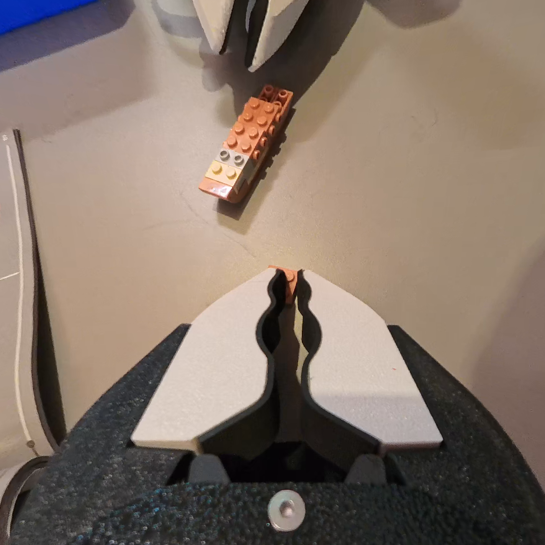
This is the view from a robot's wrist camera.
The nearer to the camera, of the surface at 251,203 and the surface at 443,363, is the surface at 443,363.
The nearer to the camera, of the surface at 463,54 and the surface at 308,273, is the surface at 308,273.
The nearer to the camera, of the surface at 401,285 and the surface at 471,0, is the surface at 401,285.
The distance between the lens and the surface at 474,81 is 173 millimetres.
